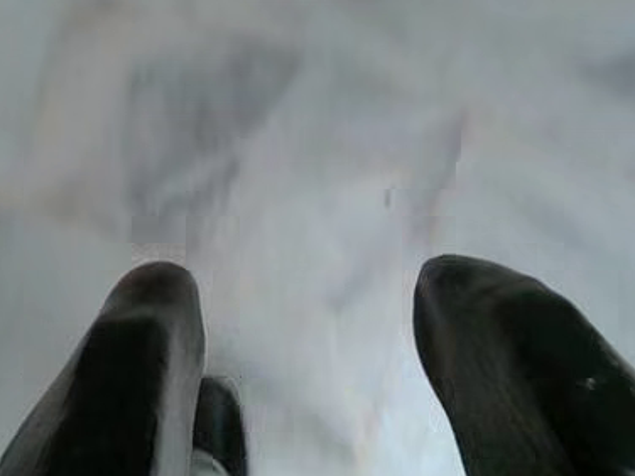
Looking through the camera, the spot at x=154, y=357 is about 6.7 centimetres away.
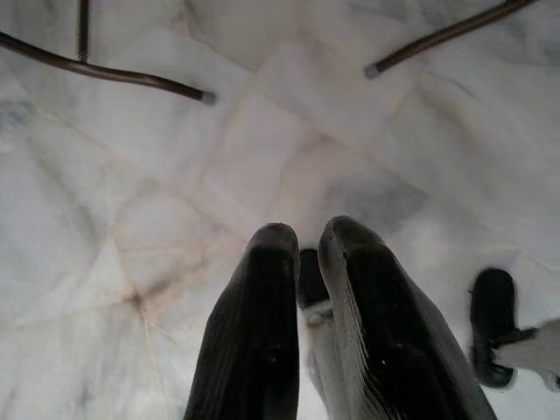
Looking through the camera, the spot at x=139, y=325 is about 69.3 centimetres away.
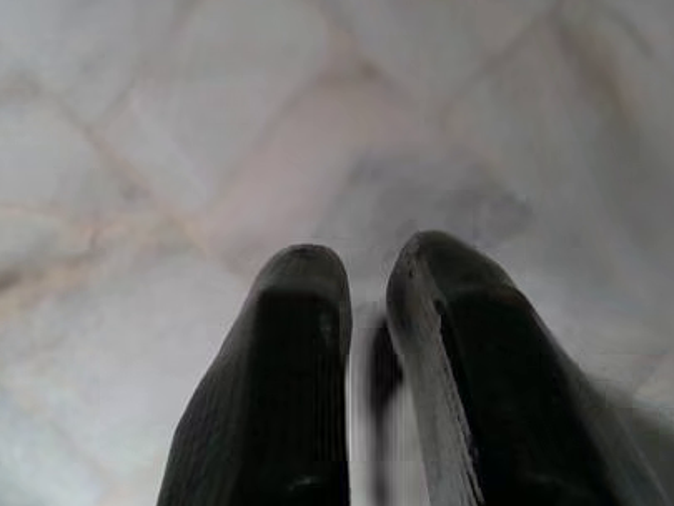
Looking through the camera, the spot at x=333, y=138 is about 67.7 centimetres away.
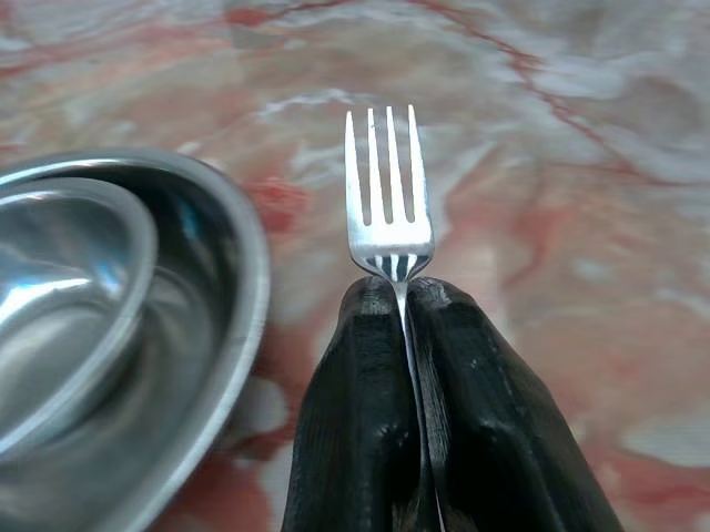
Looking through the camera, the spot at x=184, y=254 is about 17.8 centimetres away.
